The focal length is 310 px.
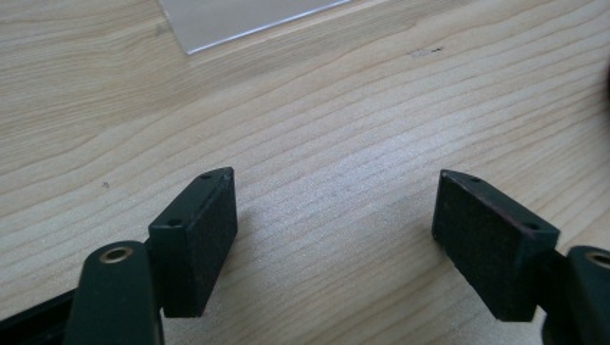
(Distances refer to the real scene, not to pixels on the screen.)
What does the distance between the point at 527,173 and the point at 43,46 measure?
22.3cm

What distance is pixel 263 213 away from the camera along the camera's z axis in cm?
10.9

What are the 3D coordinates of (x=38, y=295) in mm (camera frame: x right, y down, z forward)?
(-83, 38, 95)

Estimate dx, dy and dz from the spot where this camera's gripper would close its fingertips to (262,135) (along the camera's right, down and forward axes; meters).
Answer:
(-0.027, -0.021, 0.013)

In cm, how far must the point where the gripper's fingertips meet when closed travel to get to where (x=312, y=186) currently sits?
0.7

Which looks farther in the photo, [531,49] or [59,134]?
[531,49]

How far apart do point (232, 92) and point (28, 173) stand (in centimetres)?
8.3

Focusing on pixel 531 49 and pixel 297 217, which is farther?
pixel 531 49

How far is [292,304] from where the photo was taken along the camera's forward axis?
9.5 centimetres

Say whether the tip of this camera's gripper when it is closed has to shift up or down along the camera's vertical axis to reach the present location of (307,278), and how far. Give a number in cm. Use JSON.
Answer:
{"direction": "down", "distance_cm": 2.7}

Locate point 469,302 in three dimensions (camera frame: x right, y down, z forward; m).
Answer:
(0.050, 0.039, 0.095)

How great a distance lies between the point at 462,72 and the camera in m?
0.14

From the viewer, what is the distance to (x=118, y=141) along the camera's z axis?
0.12 m

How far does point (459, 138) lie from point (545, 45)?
80mm

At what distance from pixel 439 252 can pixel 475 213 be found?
0.03 m

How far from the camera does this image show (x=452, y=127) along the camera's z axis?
12.7 cm

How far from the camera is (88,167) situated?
11.8 cm

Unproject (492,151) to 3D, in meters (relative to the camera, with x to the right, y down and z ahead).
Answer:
(0.073, -0.009, 0.121)

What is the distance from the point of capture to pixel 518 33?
6.14 inches

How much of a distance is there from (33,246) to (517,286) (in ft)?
0.46

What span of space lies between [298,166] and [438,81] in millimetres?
77

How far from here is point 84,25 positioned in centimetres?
15.8

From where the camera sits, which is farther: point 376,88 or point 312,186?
point 376,88

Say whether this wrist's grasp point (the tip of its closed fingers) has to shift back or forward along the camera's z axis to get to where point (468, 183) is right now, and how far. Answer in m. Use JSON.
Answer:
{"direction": "back", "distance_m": 0.033}

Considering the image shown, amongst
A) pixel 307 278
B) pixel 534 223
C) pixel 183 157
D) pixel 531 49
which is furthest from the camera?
pixel 531 49

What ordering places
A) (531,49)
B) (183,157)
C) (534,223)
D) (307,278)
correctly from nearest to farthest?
(534,223) → (307,278) → (183,157) → (531,49)

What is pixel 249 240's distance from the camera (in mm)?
104
